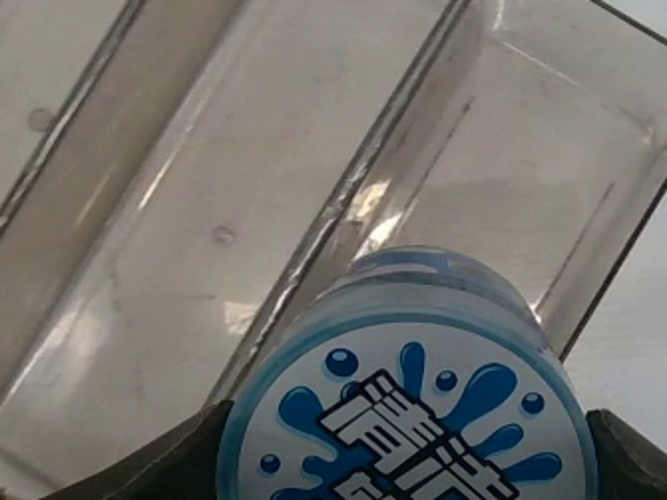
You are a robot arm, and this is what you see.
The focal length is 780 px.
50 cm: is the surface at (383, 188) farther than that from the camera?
no
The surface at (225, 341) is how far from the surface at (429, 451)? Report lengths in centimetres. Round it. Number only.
17
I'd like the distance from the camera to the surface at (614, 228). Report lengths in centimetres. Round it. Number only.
27
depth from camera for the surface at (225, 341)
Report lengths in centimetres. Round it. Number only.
28
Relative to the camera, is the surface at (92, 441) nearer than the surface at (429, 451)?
no
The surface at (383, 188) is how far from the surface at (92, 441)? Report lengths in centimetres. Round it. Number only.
14
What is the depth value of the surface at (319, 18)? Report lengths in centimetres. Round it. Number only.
29
